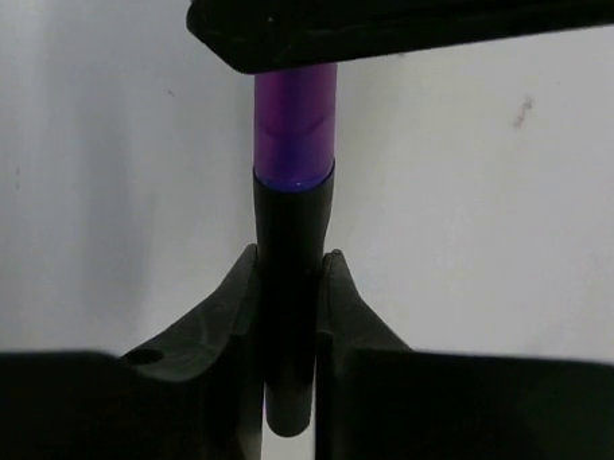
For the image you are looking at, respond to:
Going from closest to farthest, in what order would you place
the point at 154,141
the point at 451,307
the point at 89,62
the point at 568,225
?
the point at 89,62 < the point at 154,141 < the point at 451,307 < the point at 568,225

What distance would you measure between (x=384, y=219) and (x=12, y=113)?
24.3cm

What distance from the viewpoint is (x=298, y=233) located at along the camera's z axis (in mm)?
109

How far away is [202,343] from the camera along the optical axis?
0.268ft

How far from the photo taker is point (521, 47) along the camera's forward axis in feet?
1.27

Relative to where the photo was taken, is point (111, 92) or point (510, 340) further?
point (510, 340)

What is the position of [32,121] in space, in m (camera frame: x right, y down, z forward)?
(-0.140, -0.056, 0.267)

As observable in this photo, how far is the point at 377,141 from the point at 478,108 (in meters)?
0.09

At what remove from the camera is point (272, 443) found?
56 mm

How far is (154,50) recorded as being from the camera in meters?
0.28

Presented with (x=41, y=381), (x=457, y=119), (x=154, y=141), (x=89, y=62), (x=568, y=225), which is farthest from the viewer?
(x=568, y=225)

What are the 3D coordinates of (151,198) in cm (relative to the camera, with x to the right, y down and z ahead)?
(-9.0, -1.9, 30.6)

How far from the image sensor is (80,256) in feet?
0.98

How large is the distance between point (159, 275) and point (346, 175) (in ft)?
0.45

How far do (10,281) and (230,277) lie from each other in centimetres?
22.5

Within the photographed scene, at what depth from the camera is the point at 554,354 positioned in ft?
1.74

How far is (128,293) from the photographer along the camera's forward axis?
0.32 meters

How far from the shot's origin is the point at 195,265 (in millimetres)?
332

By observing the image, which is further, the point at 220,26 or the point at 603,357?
the point at 603,357

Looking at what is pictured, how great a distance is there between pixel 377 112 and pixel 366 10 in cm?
29.1

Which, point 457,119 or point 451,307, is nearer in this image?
point 457,119

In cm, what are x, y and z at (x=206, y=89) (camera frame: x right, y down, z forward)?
(-5.8, -8.1, 29.9)

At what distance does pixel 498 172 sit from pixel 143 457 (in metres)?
0.42
